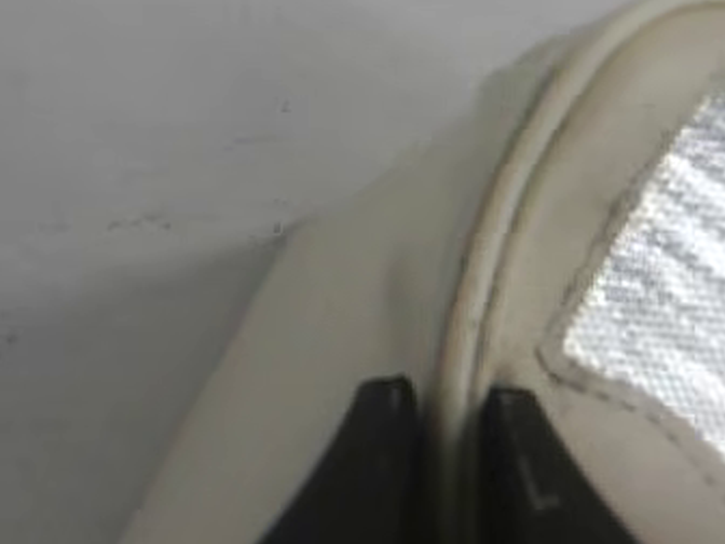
### Which one's further back, the surface at 342,491 or the surface at 477,381? Tell me briefly.
The surface at 477,381 sits farther back.

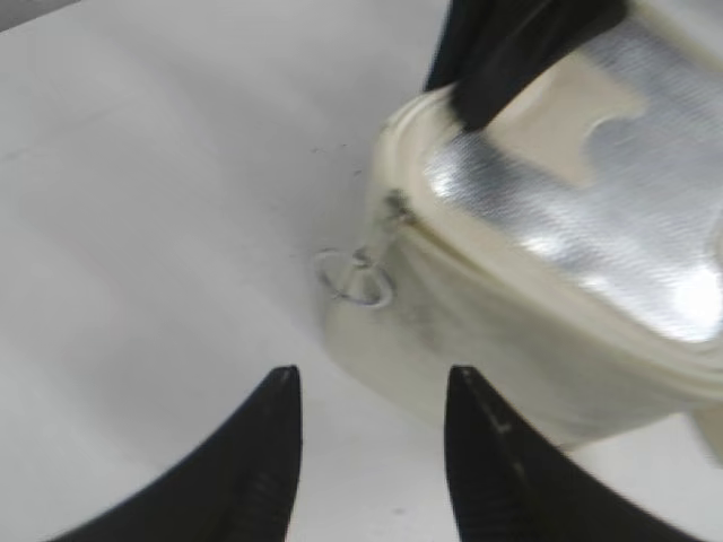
### Which one's further back, the surface at 199,116 or the surface at 417,438? Tell me briefly.
The surface at 199,116 sits farther back.

